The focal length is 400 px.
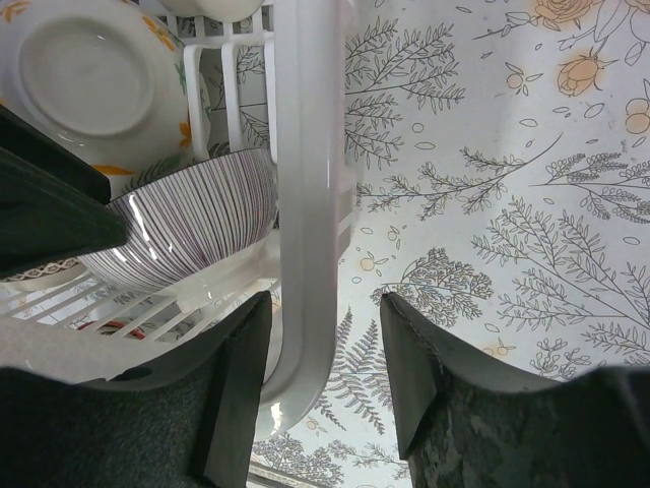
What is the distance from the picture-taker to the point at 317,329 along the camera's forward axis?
120mm

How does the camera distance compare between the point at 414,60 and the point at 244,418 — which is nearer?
the point at 244,418

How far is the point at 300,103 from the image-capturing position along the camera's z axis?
0.105 metres

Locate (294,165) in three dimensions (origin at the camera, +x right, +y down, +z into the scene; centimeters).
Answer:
(-0.9, -2.3, 11.0)

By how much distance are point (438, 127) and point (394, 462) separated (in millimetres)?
244

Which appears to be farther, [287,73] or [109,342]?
[109,342]

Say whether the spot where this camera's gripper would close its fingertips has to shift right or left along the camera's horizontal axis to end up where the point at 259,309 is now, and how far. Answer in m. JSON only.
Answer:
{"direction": "left", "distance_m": 0.022}

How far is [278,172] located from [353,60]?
0.519 ft

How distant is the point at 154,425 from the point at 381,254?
220 millimetres

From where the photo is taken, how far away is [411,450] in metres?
0.101

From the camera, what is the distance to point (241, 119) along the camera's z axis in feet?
0.875

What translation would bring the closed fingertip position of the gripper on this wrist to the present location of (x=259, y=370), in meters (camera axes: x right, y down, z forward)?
(-0.020, 0.019, -0.028)

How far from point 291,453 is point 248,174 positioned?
0.252m

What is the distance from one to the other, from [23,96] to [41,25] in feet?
0.103

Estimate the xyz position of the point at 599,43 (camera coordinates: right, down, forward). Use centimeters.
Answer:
(13.7, -10.4, 19.8)

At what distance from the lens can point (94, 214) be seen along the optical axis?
5.79 inches

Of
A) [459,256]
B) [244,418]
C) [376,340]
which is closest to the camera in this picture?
[244,418]

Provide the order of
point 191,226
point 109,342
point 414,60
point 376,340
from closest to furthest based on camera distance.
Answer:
point 191,226
point 109,342
point 414,60
point 376,340

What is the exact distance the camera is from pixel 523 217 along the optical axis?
0.230 m

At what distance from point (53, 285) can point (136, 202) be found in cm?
14.9

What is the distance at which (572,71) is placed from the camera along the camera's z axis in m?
0.205

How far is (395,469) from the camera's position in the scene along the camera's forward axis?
0.302m

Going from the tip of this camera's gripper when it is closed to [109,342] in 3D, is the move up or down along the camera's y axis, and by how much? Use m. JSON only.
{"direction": "down", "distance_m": 0.028}

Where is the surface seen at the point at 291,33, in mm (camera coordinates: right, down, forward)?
(-9, -56, 102)

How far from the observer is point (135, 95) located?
19.1 cm

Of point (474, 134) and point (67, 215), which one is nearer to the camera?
point (67, 215)

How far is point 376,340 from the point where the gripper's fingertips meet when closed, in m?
0.143
